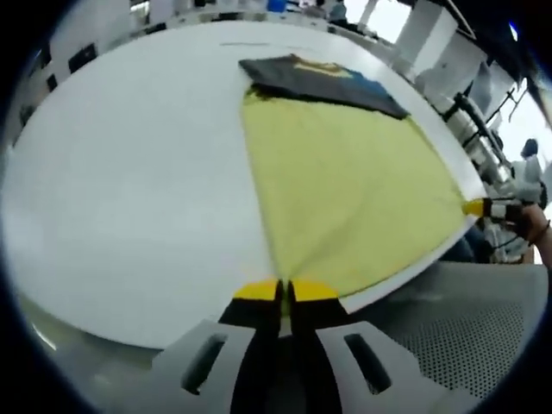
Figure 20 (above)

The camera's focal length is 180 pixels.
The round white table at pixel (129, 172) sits 5 in from the camera.
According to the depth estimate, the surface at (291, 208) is 6 in from the camera.
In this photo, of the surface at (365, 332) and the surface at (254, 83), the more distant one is the surface at (254, 83).
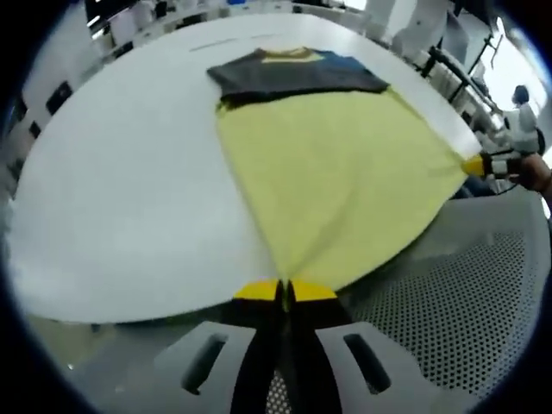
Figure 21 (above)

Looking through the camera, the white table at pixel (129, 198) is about 6 in away.
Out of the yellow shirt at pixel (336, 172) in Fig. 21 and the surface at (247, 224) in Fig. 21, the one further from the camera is the yellow shirt at pixel (336, 172) in Fig. 21.
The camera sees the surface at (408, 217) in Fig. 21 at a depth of 6 in.
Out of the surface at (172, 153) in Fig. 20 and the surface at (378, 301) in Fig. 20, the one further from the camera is the surface at (172, 153) in Fig. 20.
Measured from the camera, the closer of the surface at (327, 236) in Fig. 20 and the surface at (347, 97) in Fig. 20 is the surface at (327, 236) in Fig. 20.
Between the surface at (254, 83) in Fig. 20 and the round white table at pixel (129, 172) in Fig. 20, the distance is 7 in.
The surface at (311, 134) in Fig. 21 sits 8 in from the camera.
